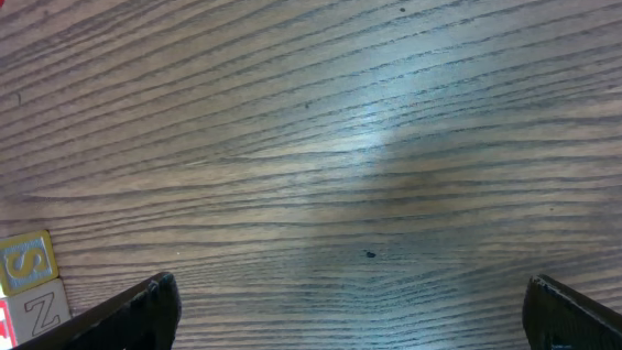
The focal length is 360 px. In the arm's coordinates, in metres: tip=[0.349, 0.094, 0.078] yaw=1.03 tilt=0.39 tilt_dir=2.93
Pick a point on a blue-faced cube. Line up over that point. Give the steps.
Blue-faced cube: pixel (28, 263)
Going straight down, the gripper lands at: (372, 221)
Offset right in the image ≈ -0.192 m
Offset up in the image ≈ -0.029 m
Image right, in the arm's axes = (cos(yaw), sin(yaw)) = (cos(1.03), sin(1.03)) = (0.515, 0.857)
Image up, in the arm's axes = (-sin(yaw), cos(yaw)) = (-0.857, 0.515)
Move = offset right × image right + offset up × image up = -0.192 × (0.515, 0.857) + (-0.029) × (-0.857, 0.515) = (-0.074, -0.179) m
Goal = tip + move = (0.349, 0.094) + (-0.074, -0.179) = (0.275, -0.085) m
Distance to move = √((-0.074)² + (-0.179)²) = 0.194 m
Lined up before moving (within 0.02 m)? 0.194 ≥ 0.02, so no
